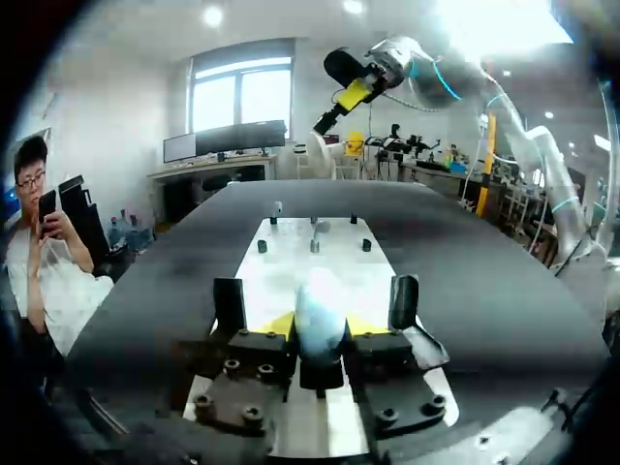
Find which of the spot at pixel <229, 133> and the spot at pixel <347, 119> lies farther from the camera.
My answer is the spot at pixel <347, 119>.

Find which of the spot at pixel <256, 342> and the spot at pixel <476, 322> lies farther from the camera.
My answer is the spot at pixel <476, 322>.

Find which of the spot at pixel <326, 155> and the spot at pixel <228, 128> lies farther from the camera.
My answer is the spot at pixel <228, 128>.

